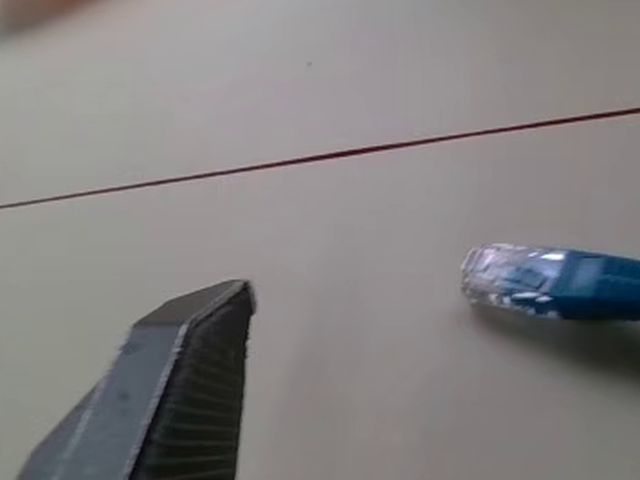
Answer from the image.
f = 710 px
I'd like to know the distance between the point at (x=478, y=255) and the point at (x=475, y=300). [cm] Roughly is fine. Use a full sentence.
As the crow flies, the point at (x=478, y=255) to the point at (x=475, y=300) is 1cm.
Tell me how far into the scene the point at (x=475, y=300) sits, measured from the camera. [cm] Roughly is fine. Use a full sentence.
The camera sees the point at (x=475, y=300) at a depth of 14cm.
How far is the point at (x=179, y=379) from me, looking through this camera, in cm? Roughly is fine. Use a full sentence.
The point at (x=179, y=379) sits 7cm from the camera.
Report the depth difference of the point at (x=365, y=152) with respect to the point at (x=190, y=340). [cm] Roughly is fine. Use a full sentence.
The depth gap between the point at (x=190, y=340) and the farther point at (x=365, y=152) is 11cm.
I'd like the distance from the camera to the point at (x=192, y=415). [cm] Roughly is fine. Use a full sentence.
In camera coordinates, the point at (x=192, y=415) has a depth of 7cm.
